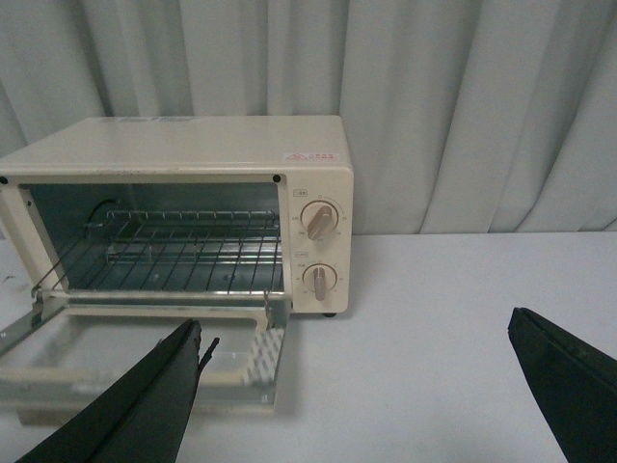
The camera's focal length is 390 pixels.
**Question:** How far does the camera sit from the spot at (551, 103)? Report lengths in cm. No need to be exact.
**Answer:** 52 centimeters or so.

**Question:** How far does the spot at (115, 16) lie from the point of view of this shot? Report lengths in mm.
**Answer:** It's 465 millimeters away.

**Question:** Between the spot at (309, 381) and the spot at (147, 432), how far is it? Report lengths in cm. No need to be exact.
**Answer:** That's roughly 35 centimeters.

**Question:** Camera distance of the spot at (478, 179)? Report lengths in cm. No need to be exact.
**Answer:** 57 centimeters from the camera.

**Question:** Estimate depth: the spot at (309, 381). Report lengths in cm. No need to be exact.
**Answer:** About 40 centimeters from the camera.

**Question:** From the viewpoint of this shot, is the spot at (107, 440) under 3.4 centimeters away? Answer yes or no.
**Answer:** no

